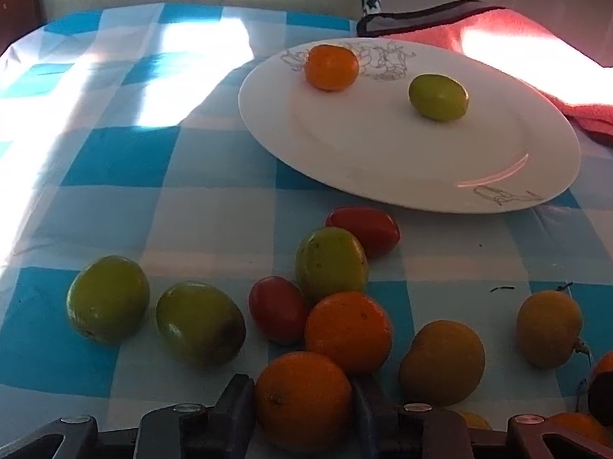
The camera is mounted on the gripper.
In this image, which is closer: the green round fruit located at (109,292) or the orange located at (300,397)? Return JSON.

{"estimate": "orange"}

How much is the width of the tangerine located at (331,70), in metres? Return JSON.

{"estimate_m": 0.034}

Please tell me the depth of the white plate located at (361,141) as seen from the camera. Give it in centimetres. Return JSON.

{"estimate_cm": 27.5}

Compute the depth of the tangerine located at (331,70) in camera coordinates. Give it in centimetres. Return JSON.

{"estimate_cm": 29.8}

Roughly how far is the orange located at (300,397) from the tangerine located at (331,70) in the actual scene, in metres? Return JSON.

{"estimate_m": 0.224}

